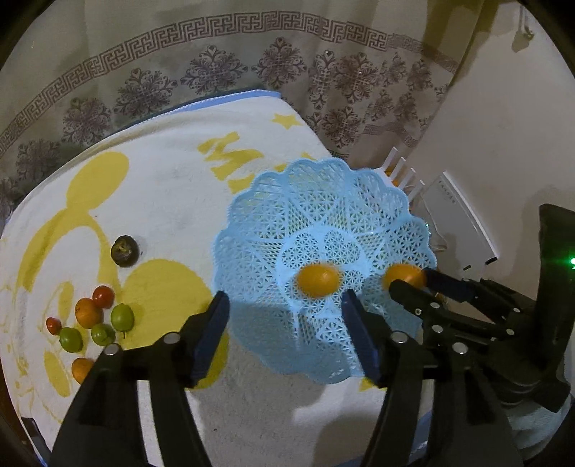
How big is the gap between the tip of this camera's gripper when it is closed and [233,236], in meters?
0.090

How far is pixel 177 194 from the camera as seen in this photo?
0.265 m

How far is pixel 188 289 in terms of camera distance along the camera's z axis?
22.0 cm

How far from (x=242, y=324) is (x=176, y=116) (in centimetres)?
35.4

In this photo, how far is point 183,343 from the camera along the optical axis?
7.1 cm

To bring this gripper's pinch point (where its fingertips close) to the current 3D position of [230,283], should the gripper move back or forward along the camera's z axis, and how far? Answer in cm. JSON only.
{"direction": "forward", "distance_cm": 4.8}

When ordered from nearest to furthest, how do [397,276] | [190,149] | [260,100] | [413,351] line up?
[413,351]
[397,276]
[190,149]
[260,100]

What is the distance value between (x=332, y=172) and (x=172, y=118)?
11.59 inches

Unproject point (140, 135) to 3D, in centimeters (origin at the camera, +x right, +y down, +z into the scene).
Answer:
(-26.6, -18.6, 31.0)

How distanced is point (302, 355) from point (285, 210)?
154 mm

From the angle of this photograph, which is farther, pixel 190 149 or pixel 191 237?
pixel 190 149

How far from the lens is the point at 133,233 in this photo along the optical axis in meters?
0.239

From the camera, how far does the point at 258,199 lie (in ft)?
0.732

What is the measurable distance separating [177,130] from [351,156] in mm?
708

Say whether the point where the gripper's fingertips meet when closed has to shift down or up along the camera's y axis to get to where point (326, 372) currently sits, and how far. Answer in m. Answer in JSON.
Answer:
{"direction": "down", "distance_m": 0.070}

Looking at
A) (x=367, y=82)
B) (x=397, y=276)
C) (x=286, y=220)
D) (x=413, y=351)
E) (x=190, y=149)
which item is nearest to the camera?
(x=413, y=351)

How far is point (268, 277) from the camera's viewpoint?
22.3 cm

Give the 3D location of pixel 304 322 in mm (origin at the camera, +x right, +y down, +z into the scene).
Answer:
(19, 85, 206)

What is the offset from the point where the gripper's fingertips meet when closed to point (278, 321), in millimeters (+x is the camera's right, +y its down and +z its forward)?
(-6, 44, 64)

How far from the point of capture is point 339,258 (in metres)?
0.246

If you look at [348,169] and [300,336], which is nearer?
[300,336]

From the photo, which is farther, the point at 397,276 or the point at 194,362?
the point at 397,276

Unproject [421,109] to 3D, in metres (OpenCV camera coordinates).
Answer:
(0.515, -0.485, 0.616)

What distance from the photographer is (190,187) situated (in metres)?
0.270

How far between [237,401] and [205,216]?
0.707ft

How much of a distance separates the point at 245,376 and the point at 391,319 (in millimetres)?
157

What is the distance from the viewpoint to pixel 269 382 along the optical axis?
0.611 ft
